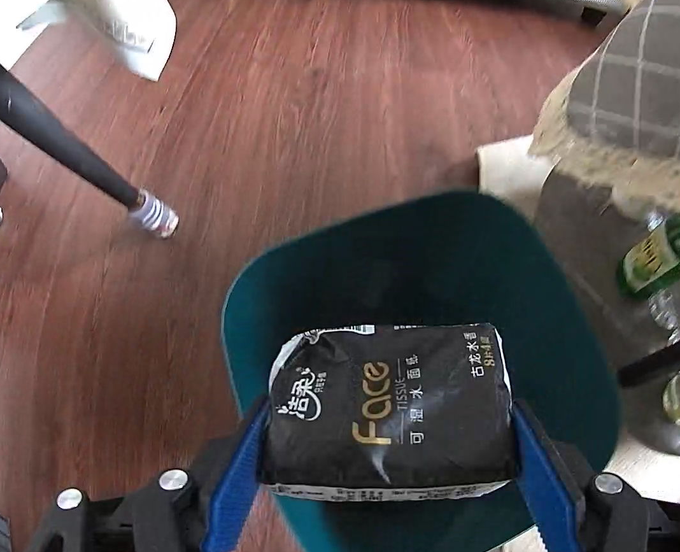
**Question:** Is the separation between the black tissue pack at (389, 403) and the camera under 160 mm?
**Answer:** yes

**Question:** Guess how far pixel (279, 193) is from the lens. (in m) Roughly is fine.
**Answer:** approx. 0.61 m

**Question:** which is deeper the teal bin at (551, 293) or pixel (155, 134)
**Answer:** pixel (155, 134)

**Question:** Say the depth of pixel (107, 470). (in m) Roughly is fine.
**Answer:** approx. 0.44 m

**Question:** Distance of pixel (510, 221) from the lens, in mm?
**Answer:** approx. 257 mm

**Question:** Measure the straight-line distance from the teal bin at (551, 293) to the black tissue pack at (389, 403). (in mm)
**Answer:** approx. 199 mm

